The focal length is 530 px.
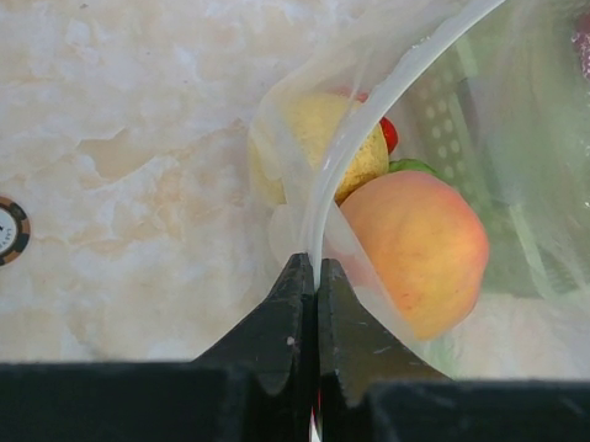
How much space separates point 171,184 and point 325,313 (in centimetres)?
24.5

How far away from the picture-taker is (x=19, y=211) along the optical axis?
0.983 ft

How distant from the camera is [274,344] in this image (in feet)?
0.29

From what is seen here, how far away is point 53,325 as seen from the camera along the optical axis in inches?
11.73

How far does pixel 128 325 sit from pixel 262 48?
200 mm

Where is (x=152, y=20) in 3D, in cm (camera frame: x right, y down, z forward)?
(-9.2, -13.0, 34.2)

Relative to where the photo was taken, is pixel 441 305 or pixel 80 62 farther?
pixel 80 62

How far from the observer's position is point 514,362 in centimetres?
39.1

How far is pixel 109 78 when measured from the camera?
12.89 inches

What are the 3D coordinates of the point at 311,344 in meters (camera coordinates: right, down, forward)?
(0.003, 0.020, 0.088)

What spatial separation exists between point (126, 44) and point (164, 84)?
1.33 inches

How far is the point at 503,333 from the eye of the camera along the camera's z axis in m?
0.39

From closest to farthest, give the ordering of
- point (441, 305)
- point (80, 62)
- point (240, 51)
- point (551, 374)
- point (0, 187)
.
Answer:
point (441, 305)
point (0, 187)
point (80, 62)
point (240, 51)
point (551, 374)

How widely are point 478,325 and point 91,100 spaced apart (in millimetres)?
303

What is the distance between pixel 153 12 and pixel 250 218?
0.15 meters

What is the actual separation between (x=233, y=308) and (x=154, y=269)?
0.174ft

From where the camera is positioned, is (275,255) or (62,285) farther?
(275,255)

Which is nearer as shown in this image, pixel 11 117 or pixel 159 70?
pixel 11 117

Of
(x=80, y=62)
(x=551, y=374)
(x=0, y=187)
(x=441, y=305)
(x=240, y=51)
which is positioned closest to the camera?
(x=441, y=305)

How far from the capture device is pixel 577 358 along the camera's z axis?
0.41m

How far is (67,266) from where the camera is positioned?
304 millimetres

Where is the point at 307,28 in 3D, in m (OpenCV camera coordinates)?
(0.009, -0.138, 0.378)

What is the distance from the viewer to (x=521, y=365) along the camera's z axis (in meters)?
0.39
